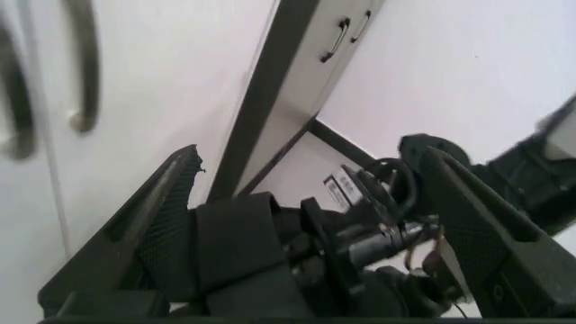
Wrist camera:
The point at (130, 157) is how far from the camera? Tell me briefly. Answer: 11.4 in from the camera.
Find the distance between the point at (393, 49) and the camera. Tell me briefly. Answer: Depth: 48.7 in.
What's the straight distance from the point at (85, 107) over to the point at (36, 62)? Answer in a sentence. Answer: They're about 1.9 in apart.
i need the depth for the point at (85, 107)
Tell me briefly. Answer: Roughly 8.7 in.
